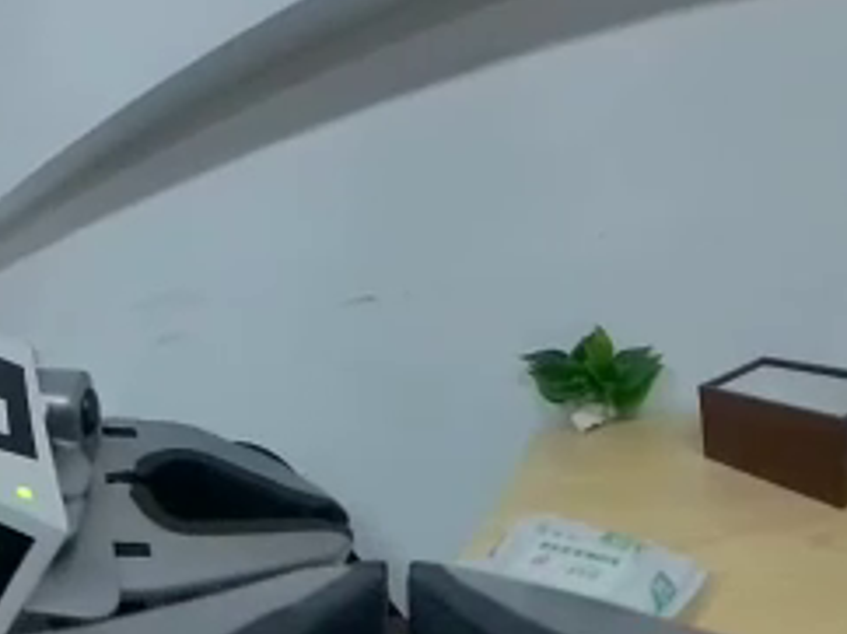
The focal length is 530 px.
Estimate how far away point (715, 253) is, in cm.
71.2
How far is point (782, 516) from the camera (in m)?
0.45
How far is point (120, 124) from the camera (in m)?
1.12
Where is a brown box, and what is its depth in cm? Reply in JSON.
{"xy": [827, 436], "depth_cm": 43.2}
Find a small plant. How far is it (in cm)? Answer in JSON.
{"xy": [603, 387], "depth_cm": 77.7}
